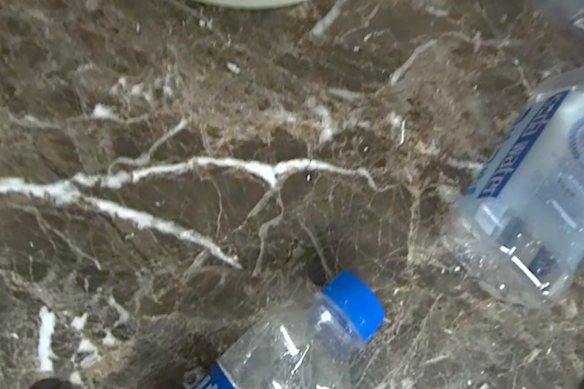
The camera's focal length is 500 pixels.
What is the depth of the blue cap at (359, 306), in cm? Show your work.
Real size: about 3.0 cm
Endpoints: (334, 278), (378, 327)
Size in the image = sqrt((378 - 334)^2 + (327 - 278)^2) = 66 px
Depth = focal length * real size / size in the image = 500 * 3.0 / 66 = 22.7 cm
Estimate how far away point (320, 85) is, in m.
0.283
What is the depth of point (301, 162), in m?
0.273
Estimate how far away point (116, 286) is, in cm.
23.9
